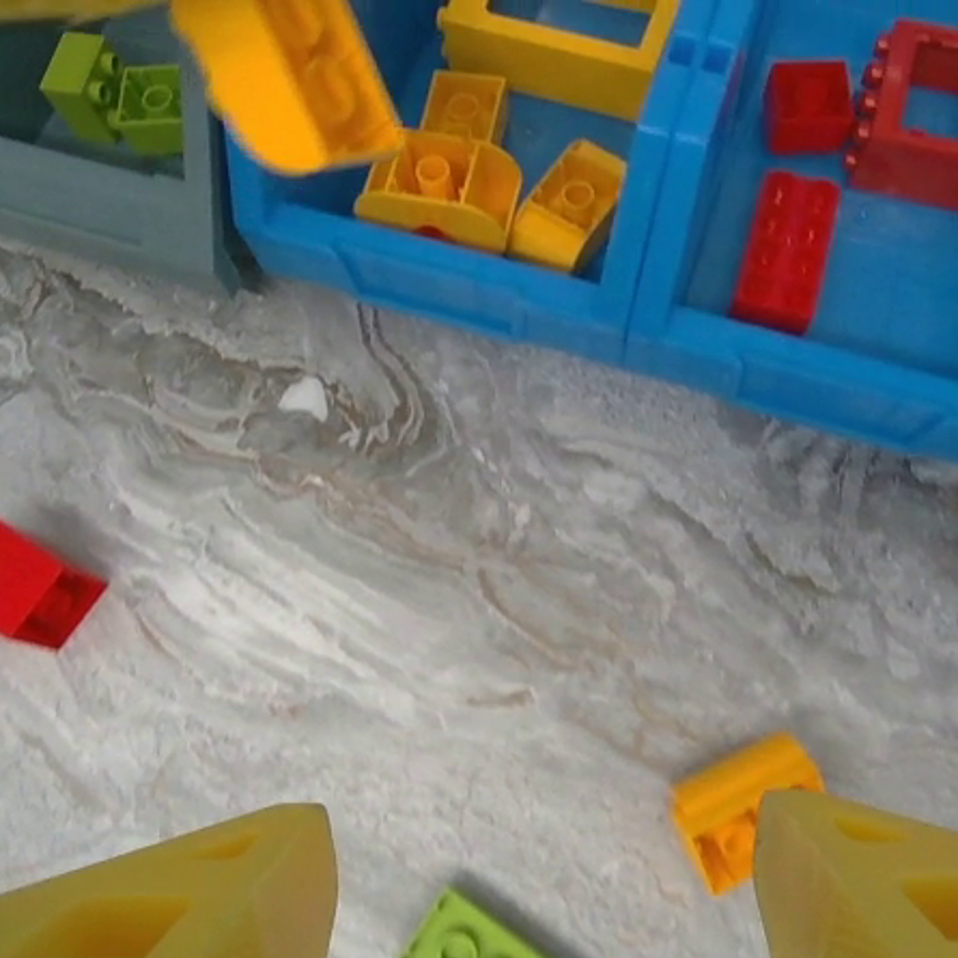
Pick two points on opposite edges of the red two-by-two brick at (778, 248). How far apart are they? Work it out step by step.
True size ≈ 3.1 cm
Opposite edges: (747, 241), (824, 260)
Size in pixels = √((824 - 747)² + (260 - 241)²) = 79 px
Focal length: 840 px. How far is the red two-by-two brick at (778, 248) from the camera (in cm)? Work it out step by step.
Distance from the camera = focal length × true size / size in pixels = 840 × 3.1 / 79 = 33.0 cm
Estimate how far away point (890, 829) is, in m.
0.079
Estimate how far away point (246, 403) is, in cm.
35.0
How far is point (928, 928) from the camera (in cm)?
6.2
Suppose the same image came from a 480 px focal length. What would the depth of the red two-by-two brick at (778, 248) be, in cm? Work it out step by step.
Distance from the camera = focal length × true size / size in pixels = 480 × 3.1 / 79 = 18.8 cm
